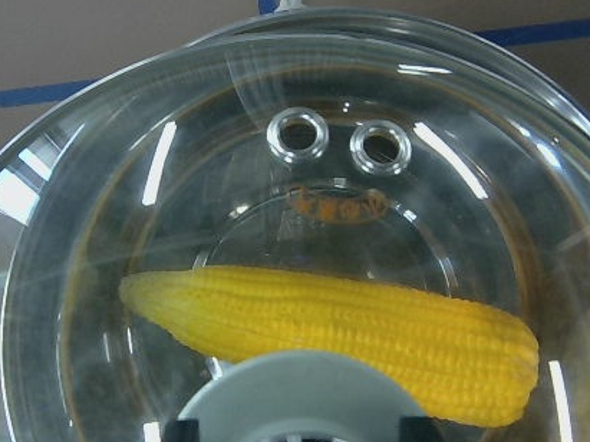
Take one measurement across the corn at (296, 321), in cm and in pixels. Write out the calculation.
Actual size ≈ 16.9 cm
Edges: (122, 281), (536, 378)
Size in pixels = √((536 - 122)² + (378 - 281)²) = 425 px
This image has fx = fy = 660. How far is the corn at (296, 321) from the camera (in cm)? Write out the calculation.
Distance from the camera = focal length · actual size / size in pixels = 660 · 16.9 / 425 = 26.2 cm
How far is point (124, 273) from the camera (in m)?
0.261
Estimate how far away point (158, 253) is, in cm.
26.8
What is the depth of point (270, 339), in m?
0.276
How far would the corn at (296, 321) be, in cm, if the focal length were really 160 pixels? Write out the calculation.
Distance from the camera = focal length · actual size / size in pixels = 160 · 16.9 / 425 = 6.4 cm
